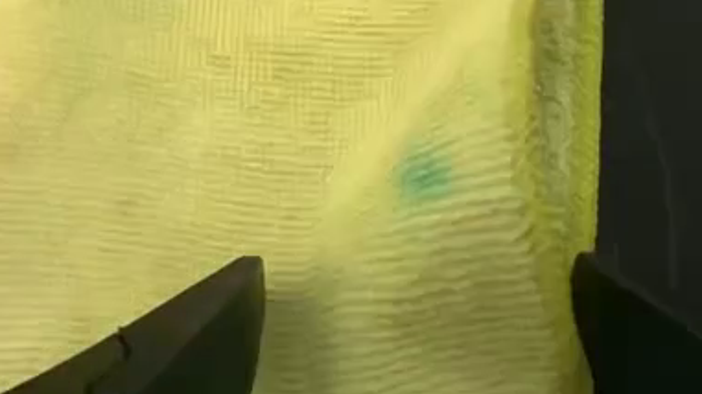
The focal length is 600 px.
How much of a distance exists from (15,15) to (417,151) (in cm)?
10.3

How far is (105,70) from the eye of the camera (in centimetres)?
13.8

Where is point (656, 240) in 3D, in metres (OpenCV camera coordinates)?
(0.060, 0.008, 0.114)

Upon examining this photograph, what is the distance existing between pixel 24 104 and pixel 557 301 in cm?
12.2

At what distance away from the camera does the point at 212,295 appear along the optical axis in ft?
0.291

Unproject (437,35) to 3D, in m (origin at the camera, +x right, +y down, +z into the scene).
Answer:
(0.018, -0.034, 0.126)

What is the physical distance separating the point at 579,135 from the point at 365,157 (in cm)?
4.3

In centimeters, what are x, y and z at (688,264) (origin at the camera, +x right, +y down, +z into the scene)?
(6.5, 1.3, 11.2)

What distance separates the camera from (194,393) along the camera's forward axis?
7.5 cm

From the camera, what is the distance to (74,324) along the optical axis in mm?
123

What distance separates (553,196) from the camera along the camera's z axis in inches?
4.37

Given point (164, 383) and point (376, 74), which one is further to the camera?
point (376, 74)

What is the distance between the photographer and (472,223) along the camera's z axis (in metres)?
0.106

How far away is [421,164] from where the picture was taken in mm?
114

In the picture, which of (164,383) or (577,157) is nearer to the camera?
(164,383)

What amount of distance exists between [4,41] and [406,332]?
11.5 cm

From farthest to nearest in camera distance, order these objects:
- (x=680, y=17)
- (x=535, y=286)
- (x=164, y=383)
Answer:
(x=680, y=17) → (x=535, y=286) → (x=164, y=383)

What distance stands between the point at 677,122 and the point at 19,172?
0.142 metres

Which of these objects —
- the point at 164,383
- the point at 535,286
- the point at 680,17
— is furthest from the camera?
the point at 680,17

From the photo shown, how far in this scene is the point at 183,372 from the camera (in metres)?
0.072

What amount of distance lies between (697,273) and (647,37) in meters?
0.052

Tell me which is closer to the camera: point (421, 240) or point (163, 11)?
point (421, 240)

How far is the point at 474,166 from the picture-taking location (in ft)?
0.357
